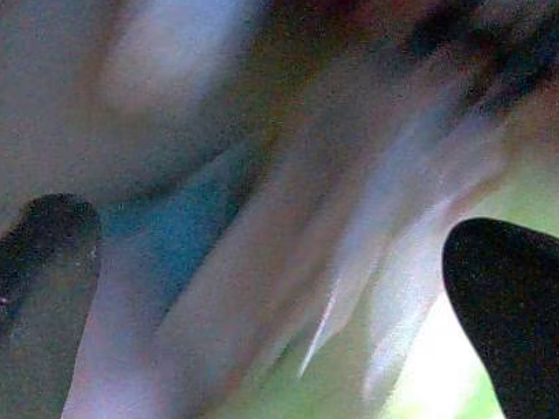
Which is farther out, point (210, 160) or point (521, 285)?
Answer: point (210, 160)
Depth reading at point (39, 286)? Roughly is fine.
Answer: around 69 mm
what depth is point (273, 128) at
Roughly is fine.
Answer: around 758 mm
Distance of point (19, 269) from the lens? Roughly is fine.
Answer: around 69 mm
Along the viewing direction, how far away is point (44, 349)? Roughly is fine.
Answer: around 73 mm
